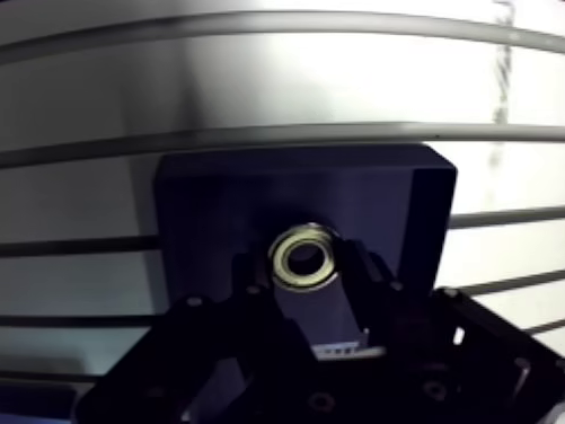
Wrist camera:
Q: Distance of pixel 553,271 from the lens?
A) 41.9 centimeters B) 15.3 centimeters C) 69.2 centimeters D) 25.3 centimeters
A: D
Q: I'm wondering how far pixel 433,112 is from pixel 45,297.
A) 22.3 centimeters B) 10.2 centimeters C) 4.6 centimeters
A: A
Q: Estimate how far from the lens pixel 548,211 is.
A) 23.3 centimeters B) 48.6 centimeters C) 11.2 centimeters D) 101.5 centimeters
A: A
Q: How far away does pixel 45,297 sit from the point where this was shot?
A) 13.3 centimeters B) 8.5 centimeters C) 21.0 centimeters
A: C
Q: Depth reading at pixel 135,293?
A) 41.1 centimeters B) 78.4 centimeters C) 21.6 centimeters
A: C
